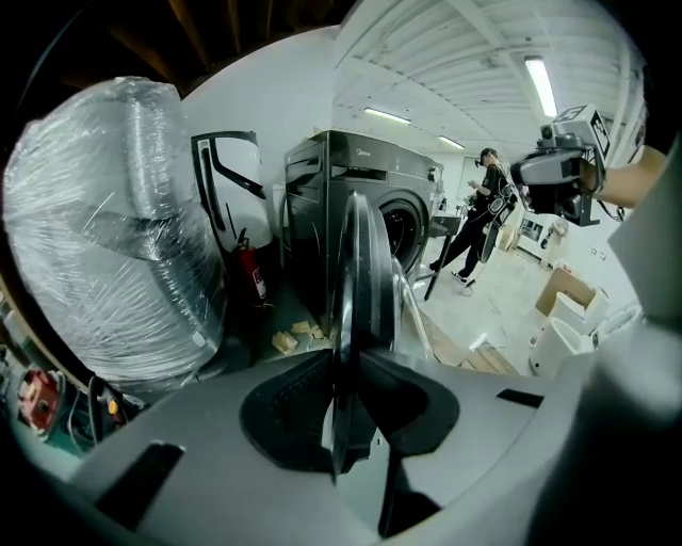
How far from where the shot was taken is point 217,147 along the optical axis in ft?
2.168

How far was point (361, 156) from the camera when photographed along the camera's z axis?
39.1 centimetres

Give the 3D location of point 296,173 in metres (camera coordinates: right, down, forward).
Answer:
(-0.181, -0.392, 0.569)

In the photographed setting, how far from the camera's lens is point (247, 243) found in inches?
28.31

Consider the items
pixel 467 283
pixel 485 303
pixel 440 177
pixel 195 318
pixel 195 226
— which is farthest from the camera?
pixel 467 283

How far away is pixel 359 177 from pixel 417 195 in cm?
28.5

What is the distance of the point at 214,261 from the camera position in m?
0.544

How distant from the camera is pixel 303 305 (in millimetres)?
951

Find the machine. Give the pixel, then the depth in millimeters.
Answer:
(363, 189), 442 millimeters

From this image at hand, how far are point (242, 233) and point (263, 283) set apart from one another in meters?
0.295

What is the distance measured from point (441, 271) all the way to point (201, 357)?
94.65 inches

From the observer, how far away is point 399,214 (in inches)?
26.89

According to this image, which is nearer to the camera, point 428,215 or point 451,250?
point 428,215

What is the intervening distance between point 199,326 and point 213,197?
814 millimetres

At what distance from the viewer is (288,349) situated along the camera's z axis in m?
0.704

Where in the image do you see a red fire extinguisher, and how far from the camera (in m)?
(256, 276), 0.776 m

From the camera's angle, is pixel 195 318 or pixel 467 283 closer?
pixel 195 318

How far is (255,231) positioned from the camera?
3.331 ft

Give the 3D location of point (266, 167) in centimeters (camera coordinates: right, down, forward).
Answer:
(-65.4, -90.4, 118.1)

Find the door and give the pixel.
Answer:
(358,276)
